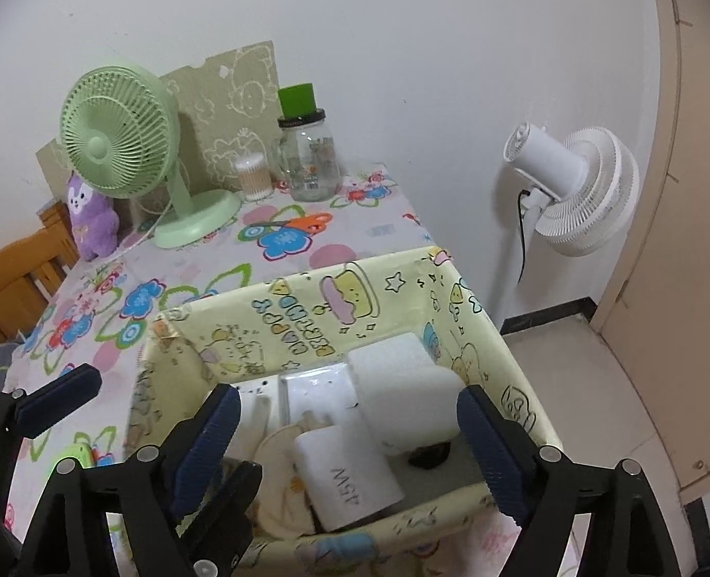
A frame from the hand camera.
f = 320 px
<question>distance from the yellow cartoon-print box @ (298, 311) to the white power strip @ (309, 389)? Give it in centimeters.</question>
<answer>approximately 6.9 centimeters</answer>
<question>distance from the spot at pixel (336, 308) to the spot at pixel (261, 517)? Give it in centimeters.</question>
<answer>approximately 13.7 centimeters</answer>
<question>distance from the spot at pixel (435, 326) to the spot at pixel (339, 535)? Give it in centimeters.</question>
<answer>approximately 14.5 centimeters</answer>
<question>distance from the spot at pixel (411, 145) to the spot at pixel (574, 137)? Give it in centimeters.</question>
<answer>approximately 35.8 centimeters</answer>
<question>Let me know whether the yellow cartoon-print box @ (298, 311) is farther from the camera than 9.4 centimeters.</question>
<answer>yes</answer>
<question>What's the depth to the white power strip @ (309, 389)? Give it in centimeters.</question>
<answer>approximately 23.1 centimeters</answer>
